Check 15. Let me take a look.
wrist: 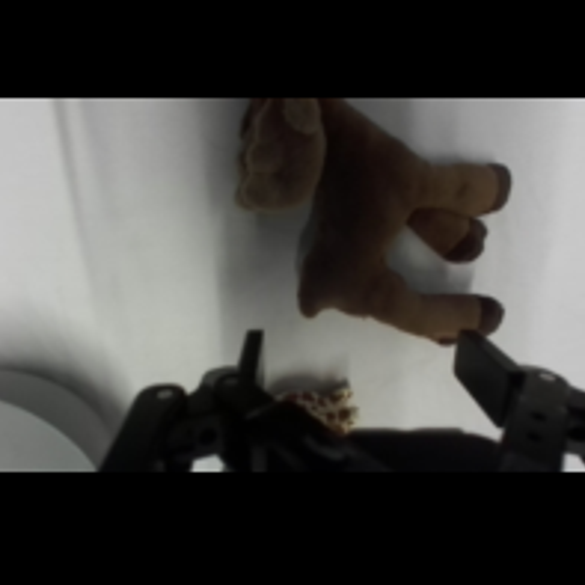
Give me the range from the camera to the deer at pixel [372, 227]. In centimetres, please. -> 19.6
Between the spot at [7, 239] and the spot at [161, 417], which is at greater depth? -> spot at [7, 239]
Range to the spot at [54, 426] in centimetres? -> 20.9
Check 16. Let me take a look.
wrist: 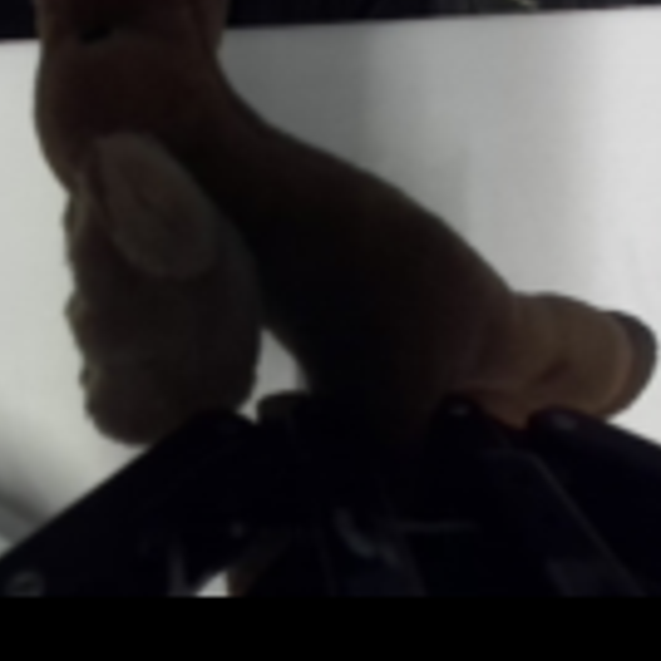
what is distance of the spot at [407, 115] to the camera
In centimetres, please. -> 28.6
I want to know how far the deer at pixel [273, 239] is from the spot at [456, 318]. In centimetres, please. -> 3.9
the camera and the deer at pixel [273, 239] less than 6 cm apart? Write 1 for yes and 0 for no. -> 0
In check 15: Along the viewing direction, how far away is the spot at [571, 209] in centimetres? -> 24.5
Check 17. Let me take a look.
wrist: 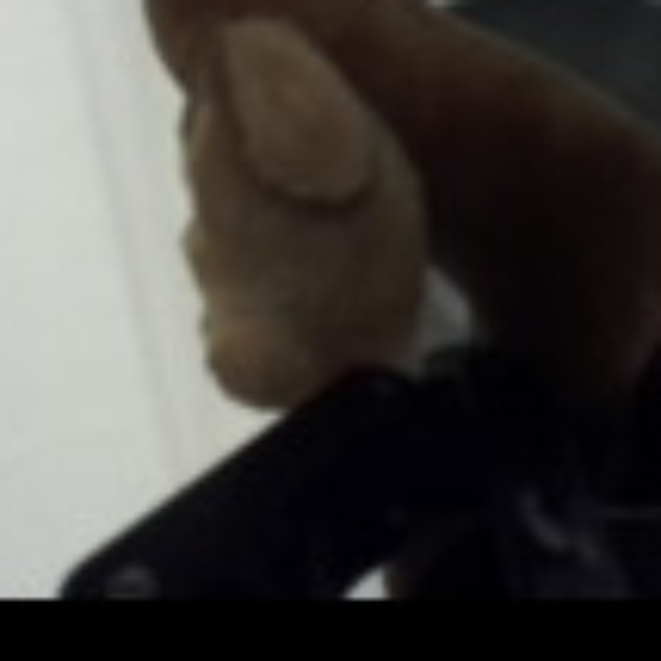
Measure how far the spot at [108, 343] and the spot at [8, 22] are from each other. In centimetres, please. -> 13.6
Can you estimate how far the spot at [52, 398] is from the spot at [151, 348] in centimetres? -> 5.1
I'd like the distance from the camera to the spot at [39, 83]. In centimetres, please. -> 30.1
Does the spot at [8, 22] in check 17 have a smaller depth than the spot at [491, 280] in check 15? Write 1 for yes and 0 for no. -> 0
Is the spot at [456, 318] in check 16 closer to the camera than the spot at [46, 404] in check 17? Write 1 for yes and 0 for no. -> 1
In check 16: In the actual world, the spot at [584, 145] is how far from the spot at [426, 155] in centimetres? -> 7.9
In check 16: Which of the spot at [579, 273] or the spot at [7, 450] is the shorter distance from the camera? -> spot at [7, 450]
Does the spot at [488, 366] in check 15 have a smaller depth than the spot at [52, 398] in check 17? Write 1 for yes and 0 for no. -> 1
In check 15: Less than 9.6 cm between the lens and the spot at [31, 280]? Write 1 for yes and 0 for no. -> 0
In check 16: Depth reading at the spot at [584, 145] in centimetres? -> 30.7
